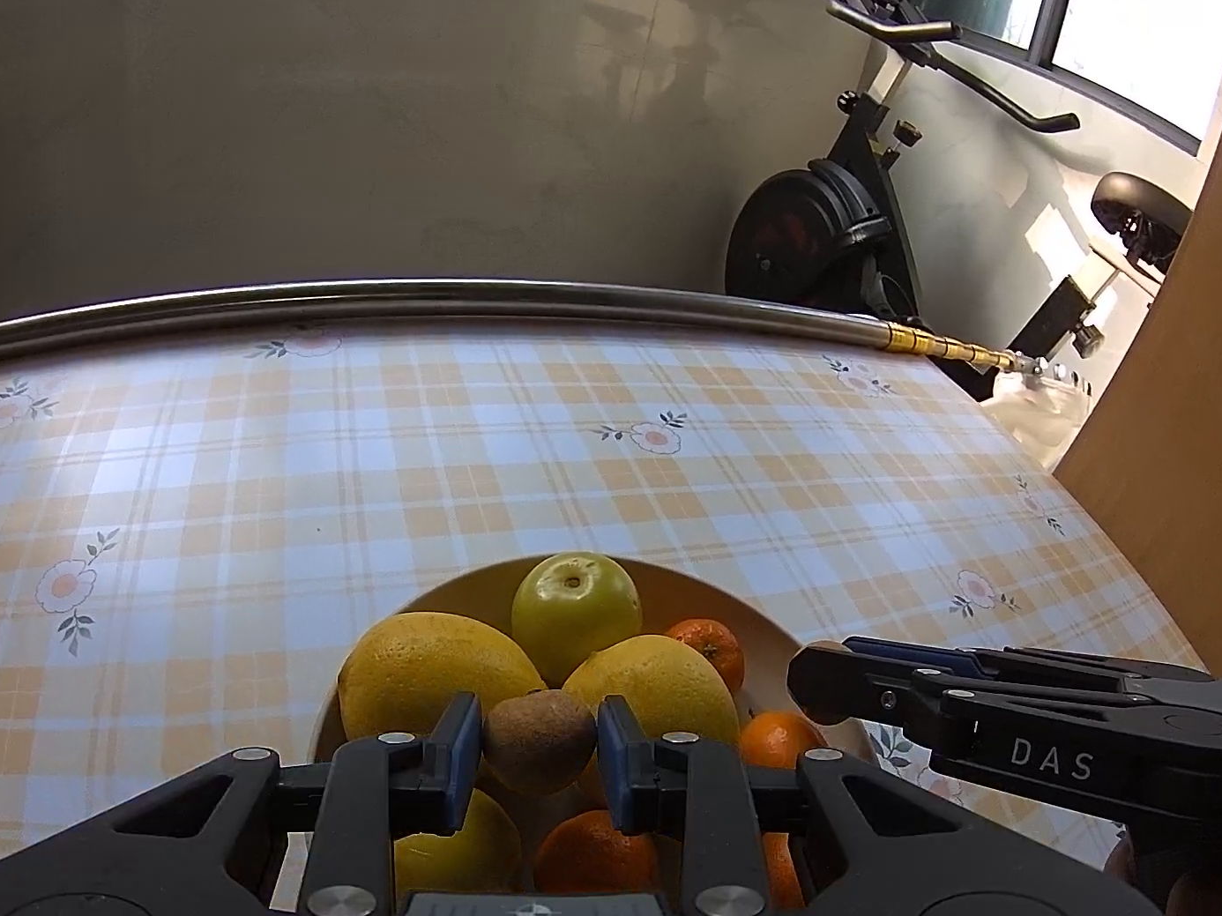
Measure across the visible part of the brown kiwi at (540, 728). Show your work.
True span ≈ 2.4 cm
Opposite edges: (540, 691), (540, 796)
Apparent span = 796 − 691 = 105 px
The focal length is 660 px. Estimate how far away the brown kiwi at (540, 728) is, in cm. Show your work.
Depth = focal length × true span / apparent span = 660 × 2.4 / 105 = 15.1 cm
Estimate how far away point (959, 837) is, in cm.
6.4
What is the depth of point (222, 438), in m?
0.321
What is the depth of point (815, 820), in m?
0.081
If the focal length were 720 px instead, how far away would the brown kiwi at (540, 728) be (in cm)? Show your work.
Depth = focal length × true span / apparent span = 720 × 2.4 / 105 = 16.5 cm
